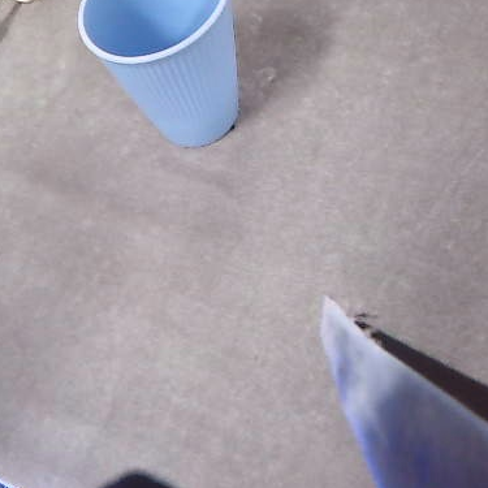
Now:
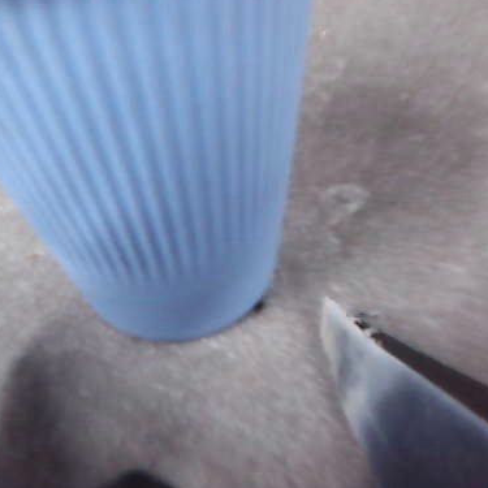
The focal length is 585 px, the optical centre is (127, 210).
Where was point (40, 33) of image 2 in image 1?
[159, 69]
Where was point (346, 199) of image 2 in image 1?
[267, 75]
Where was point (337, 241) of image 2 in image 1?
[263, 95]
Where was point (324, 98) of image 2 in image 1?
[259, 19]
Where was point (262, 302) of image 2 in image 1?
[234, 125]
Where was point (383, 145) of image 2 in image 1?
[284, 44]
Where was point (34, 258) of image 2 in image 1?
[135, 121]
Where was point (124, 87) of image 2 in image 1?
[180, 76]
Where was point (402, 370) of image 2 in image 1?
on the gripper
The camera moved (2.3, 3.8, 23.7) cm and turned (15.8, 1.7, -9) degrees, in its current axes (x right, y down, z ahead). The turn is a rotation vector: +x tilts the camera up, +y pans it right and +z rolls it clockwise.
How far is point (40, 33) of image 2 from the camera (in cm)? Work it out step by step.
Match in image 1: (159, 69)
Lens distortion: small
Corrected for the turn = (159, 69) rotated by (-15.8, -1.7, 9) degrees = (150, 238)
Parallax in y = 238 − 33 = 205 px
Pixels from centre = 238 − 210 = 28 px
Depth = (focal length × move down − pixels from centre × move ahead) ÷ parallax = (585 × 3.8 − 28 × 23.7) ÷ 205 = (2223 − 663.6) ÷ 205 = 1559.4 ÷ 205 = 7.6 cm
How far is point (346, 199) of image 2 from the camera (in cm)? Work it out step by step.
Match in image 1: (267, 75)
Lens distortion: small
Corrected for the turn = (267, 75) rotated by (-15.8, -1.7, 9) degrees = (253, 260)
Parallax in x = 253 − 346 = -93 px
Pixels from centre = 253 − 127 = 126 px
Depth = (focal length × move right − pixels from centre × move ahead) ÷ parallax = (585 × 2.3 − 126 × 23.7) ÷ (-93) = (1345.5 − 2986.2) ÷ (-93) = -1640.7 ÷ (-93) = 17.6 cm
